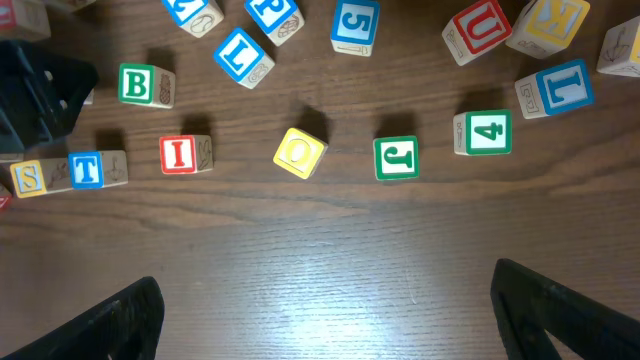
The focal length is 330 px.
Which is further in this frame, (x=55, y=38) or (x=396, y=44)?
(x=55, y=38)

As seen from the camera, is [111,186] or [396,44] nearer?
[396,44]

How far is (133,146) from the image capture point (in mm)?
291

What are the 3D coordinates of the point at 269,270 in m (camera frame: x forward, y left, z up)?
(0.286, 0.042, -0.081)

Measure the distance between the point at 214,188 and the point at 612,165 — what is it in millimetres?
316

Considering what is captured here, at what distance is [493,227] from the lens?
0.843 ft

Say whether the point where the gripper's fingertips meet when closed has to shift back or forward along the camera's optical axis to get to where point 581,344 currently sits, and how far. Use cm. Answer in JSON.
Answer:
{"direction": "back", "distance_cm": 3.1}

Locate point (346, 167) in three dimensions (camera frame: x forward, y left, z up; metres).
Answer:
(0.268, -0.024, 0.009)

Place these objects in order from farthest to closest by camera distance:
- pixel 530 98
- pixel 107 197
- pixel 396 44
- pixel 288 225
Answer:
pixel 107 197 → pixel 288 225 → pixel 396 44 → pixel 530 98

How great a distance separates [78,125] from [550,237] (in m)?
0.417

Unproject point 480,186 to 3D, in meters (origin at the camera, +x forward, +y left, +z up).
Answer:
(0.255, -0.129, -0.006)

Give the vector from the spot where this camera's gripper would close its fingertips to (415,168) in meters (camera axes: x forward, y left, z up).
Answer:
(0.136, -0.070, 0.042)

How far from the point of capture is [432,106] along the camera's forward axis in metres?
0.254

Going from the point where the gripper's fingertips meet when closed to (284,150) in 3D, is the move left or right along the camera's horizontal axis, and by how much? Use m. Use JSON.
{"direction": "left", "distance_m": 0.024}

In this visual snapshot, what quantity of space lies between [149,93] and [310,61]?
0.423 feet

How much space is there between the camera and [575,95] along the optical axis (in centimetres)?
21.2

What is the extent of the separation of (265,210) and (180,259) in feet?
0.311

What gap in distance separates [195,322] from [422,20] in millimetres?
326

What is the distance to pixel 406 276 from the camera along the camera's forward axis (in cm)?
27.0

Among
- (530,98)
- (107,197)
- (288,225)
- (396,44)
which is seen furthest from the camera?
(107,197)

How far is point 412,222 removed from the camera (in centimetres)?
26.5

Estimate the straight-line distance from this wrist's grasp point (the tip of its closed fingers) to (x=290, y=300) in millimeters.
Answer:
206

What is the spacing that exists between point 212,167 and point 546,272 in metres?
0.286

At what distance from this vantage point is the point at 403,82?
25.5 cm

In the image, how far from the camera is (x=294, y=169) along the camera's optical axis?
0.795 ft

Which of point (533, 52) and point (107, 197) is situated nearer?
point (533, 52)

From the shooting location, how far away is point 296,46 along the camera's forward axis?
263 millimetres
